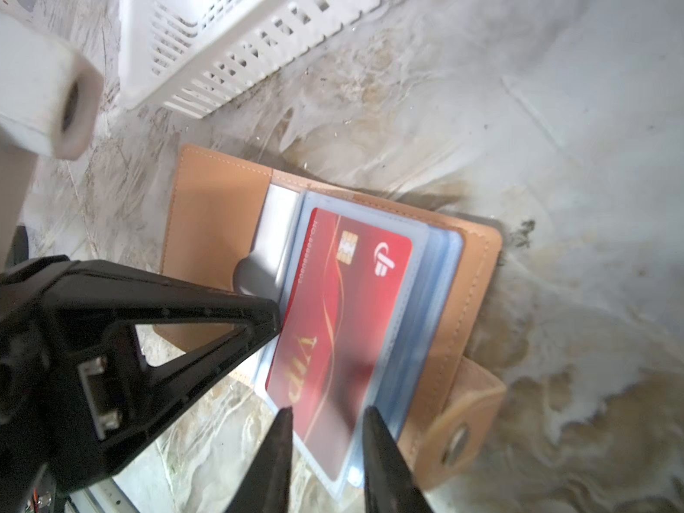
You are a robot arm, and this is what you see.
**When adding a border on one side to centre the white slotted plastic basket at pixel x=199, y=49, which side is left without a border, right or left?**
Right.

**From the middle of the image, which direction, right or left, should a sideways sweep go so that it meets the white slotted plastic basket at pixel x=199, y=49 on its way to the border?**
Left.

